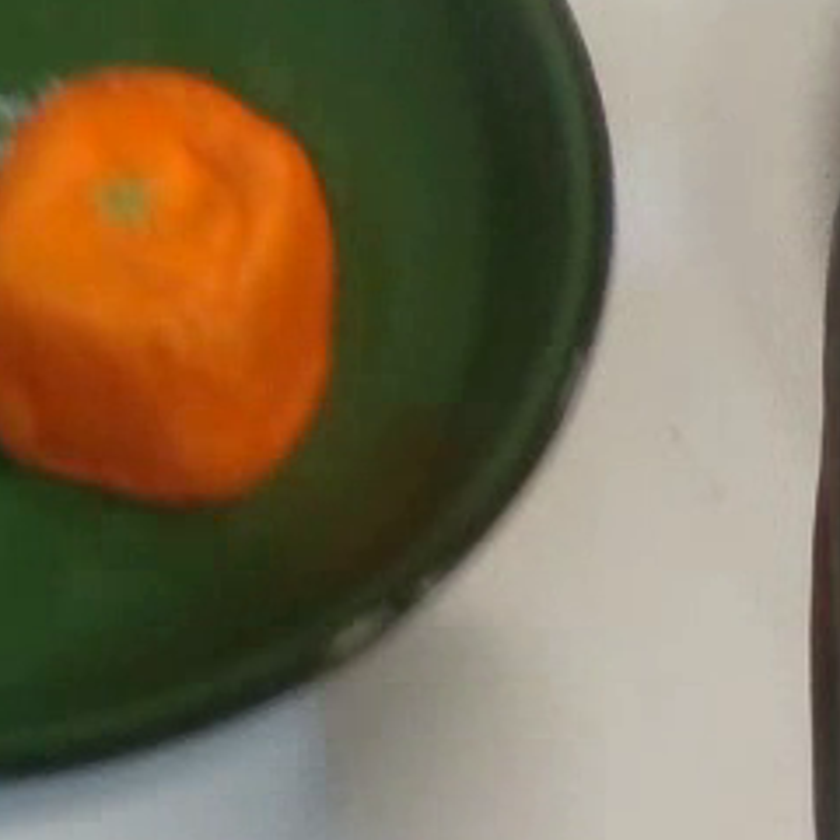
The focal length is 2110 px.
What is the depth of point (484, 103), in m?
0.39
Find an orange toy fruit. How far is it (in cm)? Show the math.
Position in the image: (141, 299)
Endpoints: (136, 494), (153, 71)
Size in the image = √((153 - 136)² + (494 - 71)²) = 423 px
Real size ≈ 6.7 cm
Distance from the camera = focal length · real size / size in the image = 2110 · 6.7 / 423 = 33.4 cm
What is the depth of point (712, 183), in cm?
40.4
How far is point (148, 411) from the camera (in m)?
0.34
